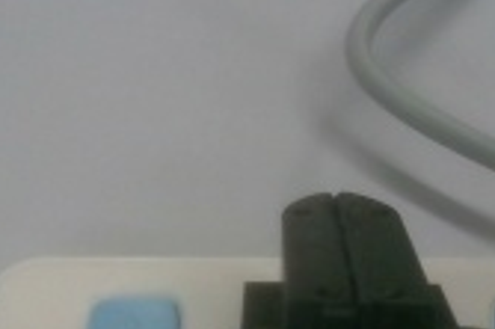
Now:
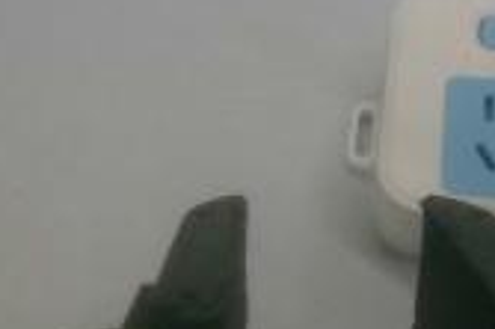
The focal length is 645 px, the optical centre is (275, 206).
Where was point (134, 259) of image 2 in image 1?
out of view
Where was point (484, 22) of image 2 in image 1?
[97, 312]
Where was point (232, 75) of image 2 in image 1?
out of view
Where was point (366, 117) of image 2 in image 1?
out of view
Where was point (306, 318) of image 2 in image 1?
out of view
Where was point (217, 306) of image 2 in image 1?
on the gripper
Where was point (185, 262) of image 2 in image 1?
on the gripper
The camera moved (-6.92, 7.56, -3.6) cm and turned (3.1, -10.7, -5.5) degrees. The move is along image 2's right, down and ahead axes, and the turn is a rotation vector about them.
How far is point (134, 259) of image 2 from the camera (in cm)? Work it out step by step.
In image 1: out of view, so can't triangulate
Depth ≈ 18.0 cm
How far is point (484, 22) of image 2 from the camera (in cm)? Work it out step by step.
In image 1: (97, 312)
Lens distortion: small
Without the rotation = (97, 312) rotated by (-3.1, 10.7, 5.5) degrees = (210, 332)
Disparity in y = 332 - 22 = 310 px
Pixels from centre = 332 - 206 = 126 px
Depth = (focal length * move down - pixels from centre * move ahead) / disparity = (645 * 7.56 - 126 * (-3.6)) / 310 = (4876.2 - (-453.6)) / 310 = 5329.8 / 310 = 17.2 cm
